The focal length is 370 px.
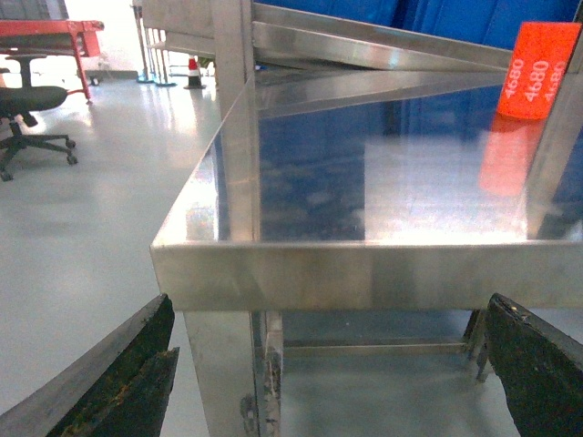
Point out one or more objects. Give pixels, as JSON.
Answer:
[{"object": "red table", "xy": [51, 35]}, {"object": "black office chair", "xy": [32, 123]}]

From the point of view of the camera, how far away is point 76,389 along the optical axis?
6.6cm

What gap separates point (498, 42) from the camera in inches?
28.14

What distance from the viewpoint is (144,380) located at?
0.080 m

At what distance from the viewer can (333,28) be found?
668 millimetres

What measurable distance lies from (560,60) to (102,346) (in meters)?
0.422

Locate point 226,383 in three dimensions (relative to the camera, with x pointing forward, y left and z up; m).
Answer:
(0.218, 0.043, -0.094)

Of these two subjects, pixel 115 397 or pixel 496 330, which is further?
pixel 496 330

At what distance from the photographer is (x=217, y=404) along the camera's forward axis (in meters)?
0.228

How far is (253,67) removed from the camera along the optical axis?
64.8 centimetres

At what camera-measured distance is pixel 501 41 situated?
714 millimetres

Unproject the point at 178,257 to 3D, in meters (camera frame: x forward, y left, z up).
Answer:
(0.169, 0.055, -0.014)

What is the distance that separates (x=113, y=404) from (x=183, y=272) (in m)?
0.105

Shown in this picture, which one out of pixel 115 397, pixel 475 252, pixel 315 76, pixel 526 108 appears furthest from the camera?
pixel 315 76

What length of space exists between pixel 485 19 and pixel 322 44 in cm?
32.8

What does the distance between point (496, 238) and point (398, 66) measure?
58.4cm

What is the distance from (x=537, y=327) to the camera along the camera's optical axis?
0.268 feet
